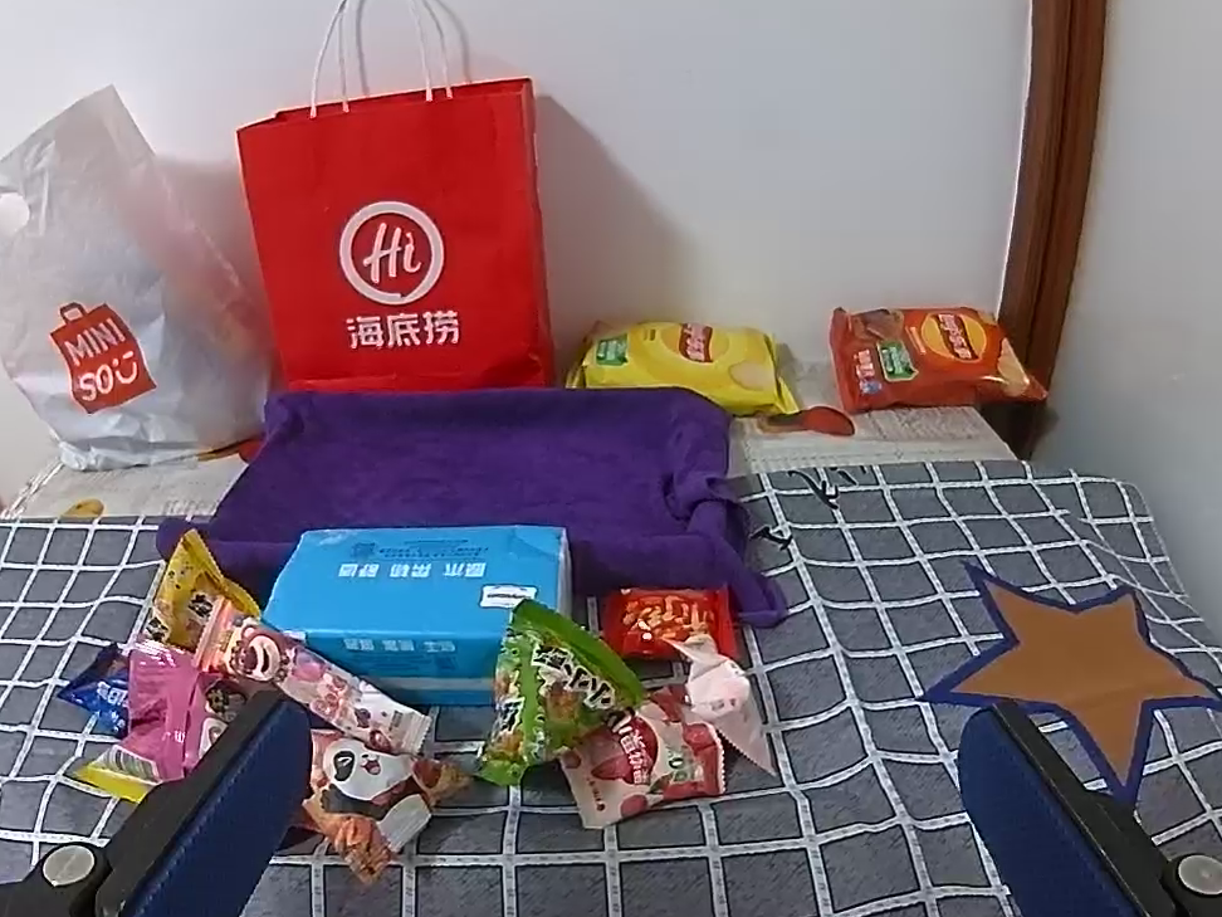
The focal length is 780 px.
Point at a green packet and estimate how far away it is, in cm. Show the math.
Location: (558, 679)
Opposite edges: (503, 639), (571, 747)
Size in pixels = √((571 - 503)² + (747 - 639)²) = 128 px
Physical size ≈ 5.6 cm
Depth = focal length · physical size / size in pixels = 780 · 5.6 / 128 = 34.1 cm
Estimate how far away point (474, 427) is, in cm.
60.8
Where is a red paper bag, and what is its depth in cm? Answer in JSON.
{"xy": [399, 214], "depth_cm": 54.4}
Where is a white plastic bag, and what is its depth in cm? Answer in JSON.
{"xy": [118, 316], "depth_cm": 51.8}
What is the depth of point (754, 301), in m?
0.718
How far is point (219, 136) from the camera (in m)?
0.575
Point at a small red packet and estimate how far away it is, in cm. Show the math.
Location: (643, 623)
Opposite edges: (601, 624), (733, 624)
Size in pixels = 733 - 601 = 132 px
Physical size ≈ 7.2 cm
Depth = focal length · physical size / size in pixels = 780 · 7.2 / 132 = 42.5 cm
